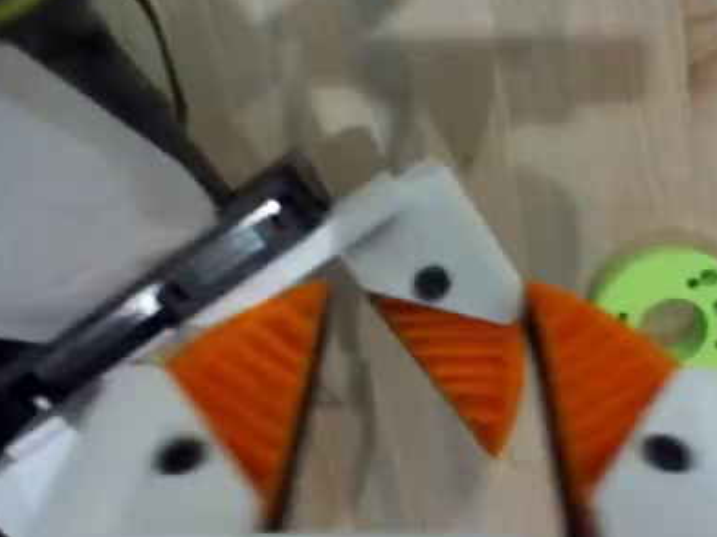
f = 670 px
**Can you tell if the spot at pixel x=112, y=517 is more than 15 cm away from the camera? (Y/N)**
N

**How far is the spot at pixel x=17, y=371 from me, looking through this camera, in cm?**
18.9

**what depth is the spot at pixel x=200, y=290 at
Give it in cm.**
18.5

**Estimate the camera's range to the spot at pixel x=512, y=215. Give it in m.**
0.377

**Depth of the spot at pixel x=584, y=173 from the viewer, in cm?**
36.7

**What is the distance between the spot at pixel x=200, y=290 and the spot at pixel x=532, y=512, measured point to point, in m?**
0.330

